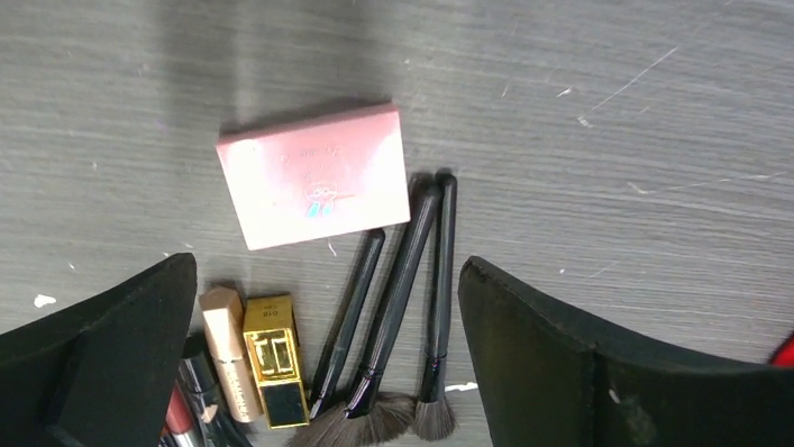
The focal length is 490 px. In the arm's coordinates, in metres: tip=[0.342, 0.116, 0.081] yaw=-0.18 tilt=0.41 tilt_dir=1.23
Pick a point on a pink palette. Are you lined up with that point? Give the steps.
Pink palette: at (313, 171)
Spot straight below the gripper: (315, 184)
Gap right in the image ≈ -0.001 m
Gap up in the image ≈ 0.006 m
Image right, in the arm's axes = (cos(yaw), sin(yaw)) = (cos(-0.18), sin(-0.18)) = (0.984, -0.179)
Image up, in the arm's axes = (-sin(yaw), cos(yaw)) = (0.179, 0.984)
Move = gap right × image right + gap up × image up = -0.001 × (0.984, -0.179) + 0.006 × (0.179, 0.984) = (0.000, 0.006) m
New position = tip + move = (0.342, 0.116) + (0.000, 0.006) = (0.342, 0.122) m
Length of the move = √(0.000² + 0.006²) = 0.006 m
Lined up (within 0.02 m)? 0.006 < 0.02, so yes
